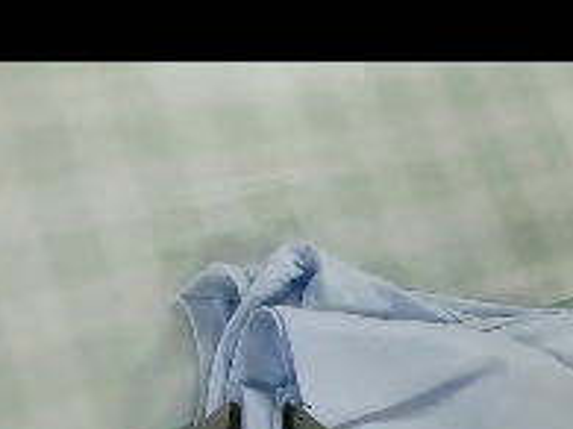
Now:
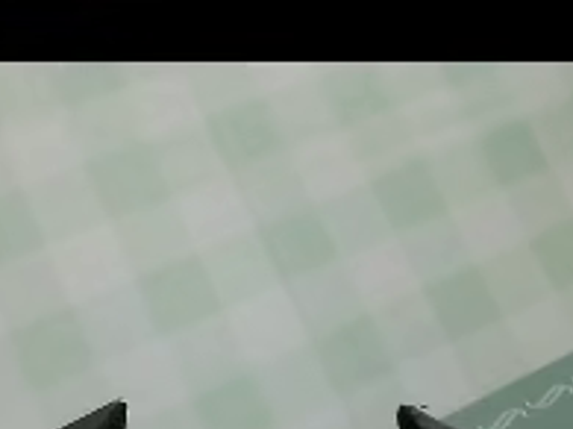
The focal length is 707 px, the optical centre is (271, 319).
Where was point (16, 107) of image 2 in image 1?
out of view
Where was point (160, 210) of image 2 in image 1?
[72, 185]
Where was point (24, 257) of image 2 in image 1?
out of view
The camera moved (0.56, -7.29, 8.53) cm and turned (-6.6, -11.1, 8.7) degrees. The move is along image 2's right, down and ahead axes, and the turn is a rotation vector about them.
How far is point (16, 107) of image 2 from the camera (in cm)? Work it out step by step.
Match in image 1: out of view, so can't triangulate
Estimated depth ≈ 42.2 cm
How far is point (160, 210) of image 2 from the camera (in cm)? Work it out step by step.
Match in image 1: (72, 185)
Lens distortion: small
Corrected for the turn = (72, 185) rotated by (6.6, 11.1, -8.7) degrees = (187, 127)
Parallax in y = 127 − 210 = -83 px
Pixels from centre = 127 − 319 = -192 px
Depth = (focal length × move down − pixels from centre × move ahead) / parallax = (707 × (-7.29) − (-192) × 8.53) / (-83) = (-5154.03 − (-1637.76)) / (-83) = -3516.27 / (-83) = 42.4 cm
